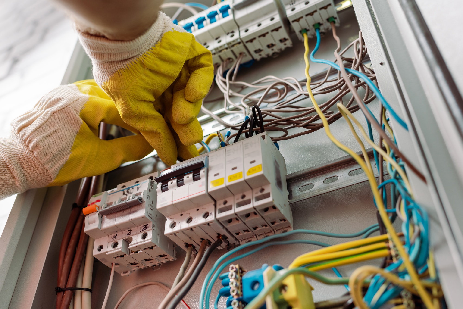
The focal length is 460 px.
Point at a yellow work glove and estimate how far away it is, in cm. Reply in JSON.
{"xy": [157, 84], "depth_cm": 51.1}
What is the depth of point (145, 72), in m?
0.49
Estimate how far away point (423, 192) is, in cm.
34.0
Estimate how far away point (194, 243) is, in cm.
50.9
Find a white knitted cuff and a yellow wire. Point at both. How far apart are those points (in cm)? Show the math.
White knitted cuff: at (122, 49), depth ≈ 45.4 cm
Yellow wire: at (345, 246), depth ≈ 36.7 cm
Gap across the image ≈ 26.4 cm
Depth gap = 45.4 − 36.7 = 8.7 cm
Straight-line distance = √(gap across the image² + depth gap²) = √(26.4² + 8.7²) = 27.8 cm
